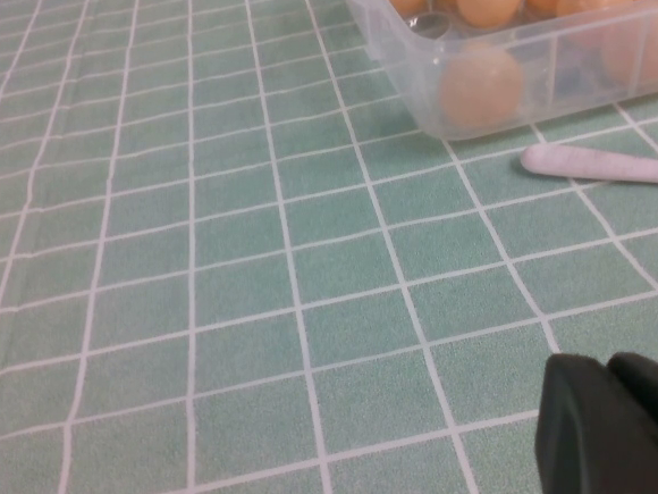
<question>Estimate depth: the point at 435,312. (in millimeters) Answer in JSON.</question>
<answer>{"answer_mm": 284}</answer>
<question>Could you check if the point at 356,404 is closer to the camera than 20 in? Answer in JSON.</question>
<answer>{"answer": true}</answer>
